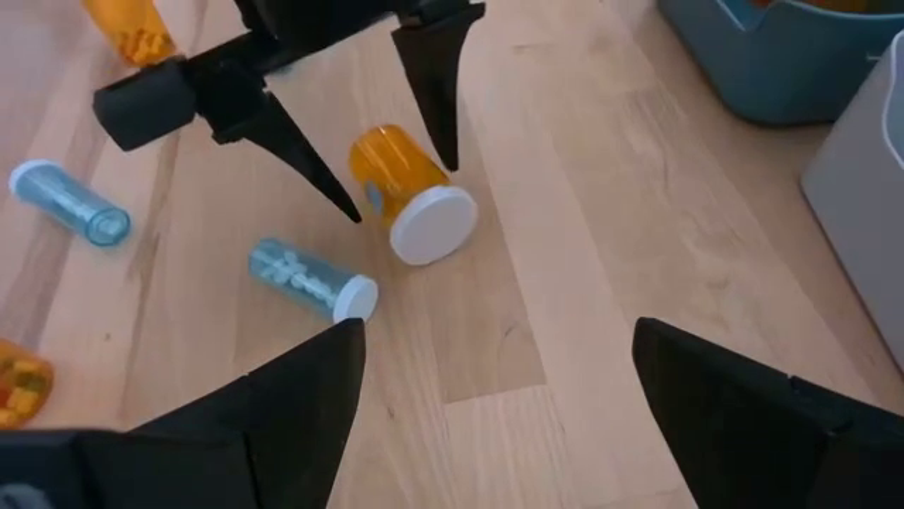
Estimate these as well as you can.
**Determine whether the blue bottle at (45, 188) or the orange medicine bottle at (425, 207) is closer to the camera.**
the orange medicine bottle

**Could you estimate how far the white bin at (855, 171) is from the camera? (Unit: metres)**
0.220 m

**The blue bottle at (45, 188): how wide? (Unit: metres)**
0.021 m

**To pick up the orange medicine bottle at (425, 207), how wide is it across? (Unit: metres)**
0.037 m

